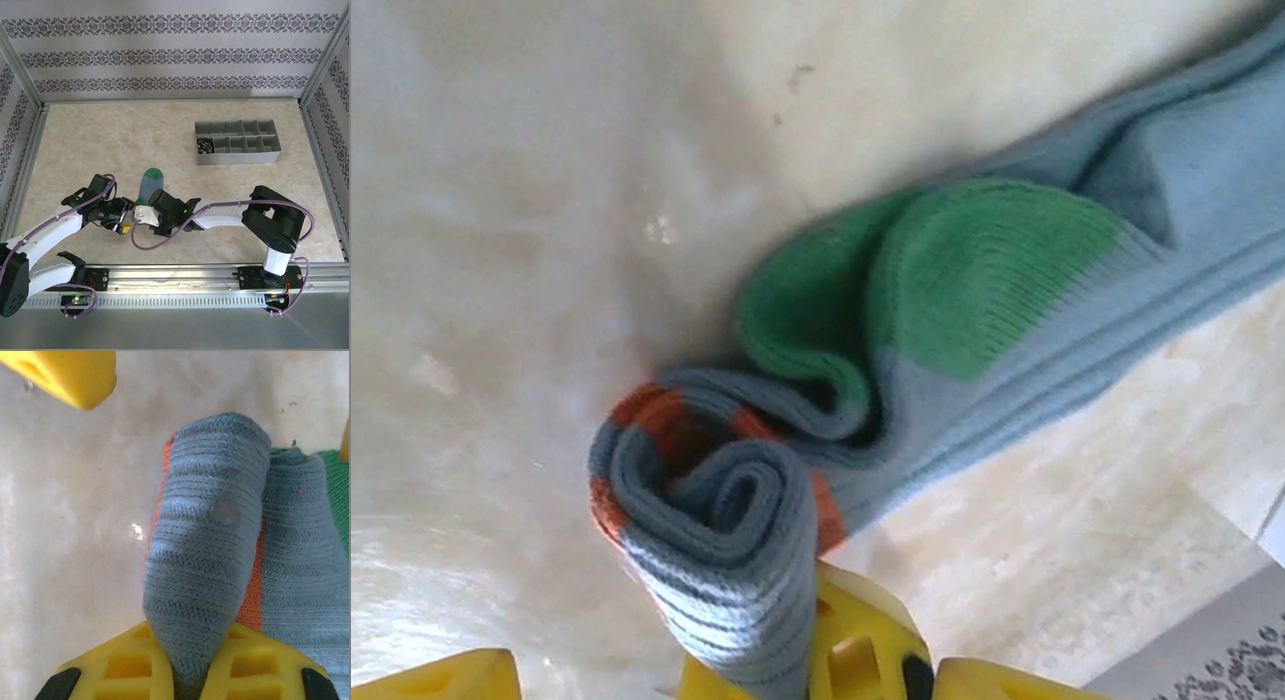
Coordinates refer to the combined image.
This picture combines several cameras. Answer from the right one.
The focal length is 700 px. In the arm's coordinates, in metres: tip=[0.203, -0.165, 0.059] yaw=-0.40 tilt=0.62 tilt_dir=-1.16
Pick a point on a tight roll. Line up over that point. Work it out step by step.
Tight roll: pixel (715, 518)
Going straight down, the gripper lands at: (659, 560)
Gap right in the picture ~ 0.010 m
Gap up in the picture ~ 0.003 m
Picture right, in the arm's axes = (cos(yaw), sin(yaw)) = (cos(-0.40), sin(-0.40)) = (0.921, -0.389)
Picture up, in the arm's axes = (-sin(yaw), cos(yaw)) = (0.389, 0.921)
Move = gap right * picture right + gap up * picture up = 0.010 * (0.921, -0.389) + 0.003 * (0.389, 0.921) = (0.010, -0.001) m
Goal = tip + move = (0.203, -0.165) + (0.010, -0.001) = (0.213, -0.166) m
Distance to move = sqrt(0.010**2 + (-0.001)**2) = 0.010 m
Lined up before moving (within 0.02 m)? 0.010 < 0.02, so yes
